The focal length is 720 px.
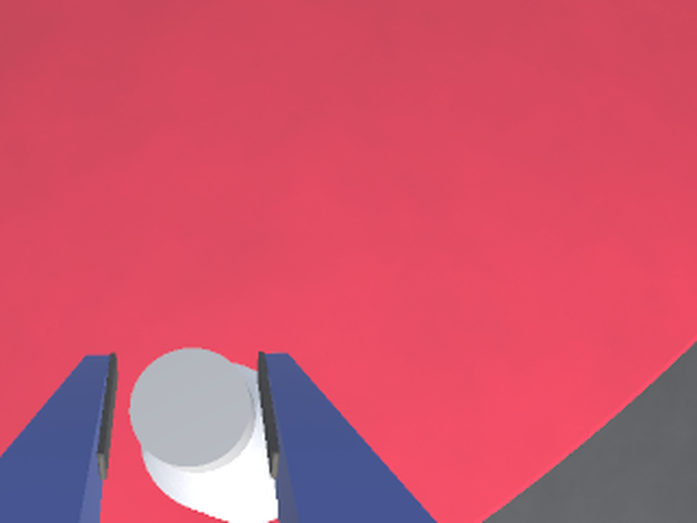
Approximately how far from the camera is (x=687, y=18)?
408 mm

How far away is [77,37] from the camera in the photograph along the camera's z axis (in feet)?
1.302

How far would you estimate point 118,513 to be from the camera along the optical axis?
0.965 feet

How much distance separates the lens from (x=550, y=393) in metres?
0.320

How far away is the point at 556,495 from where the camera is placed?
3.131ft

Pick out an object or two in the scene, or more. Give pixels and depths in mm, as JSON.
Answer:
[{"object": "bottle", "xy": [205, 435], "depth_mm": 168}]

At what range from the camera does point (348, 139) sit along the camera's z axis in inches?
14.54

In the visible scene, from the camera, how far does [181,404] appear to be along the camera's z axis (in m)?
0.171
